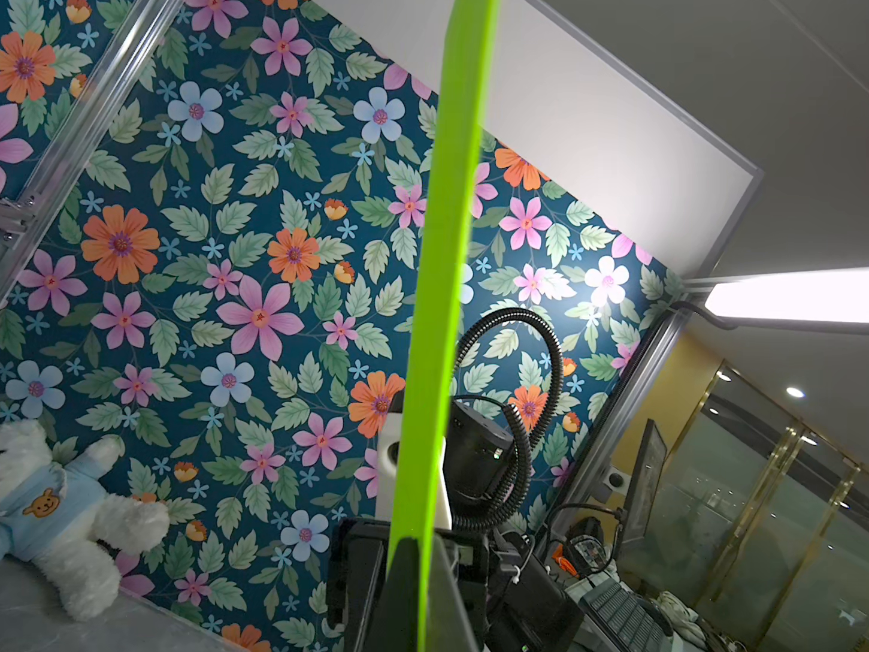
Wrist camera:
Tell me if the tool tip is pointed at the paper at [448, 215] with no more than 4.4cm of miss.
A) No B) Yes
A
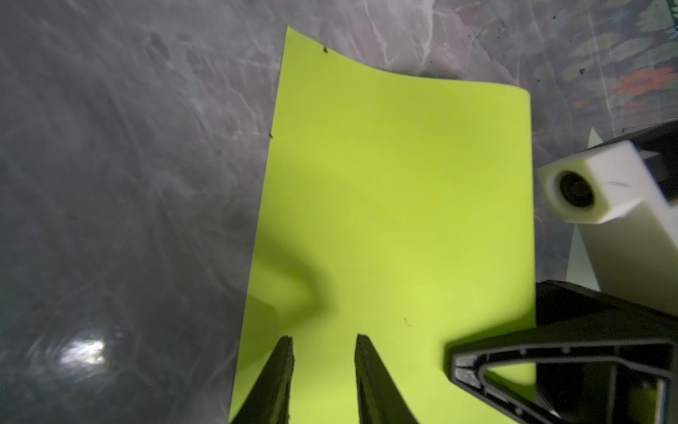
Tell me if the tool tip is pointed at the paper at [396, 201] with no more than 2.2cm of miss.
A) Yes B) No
B
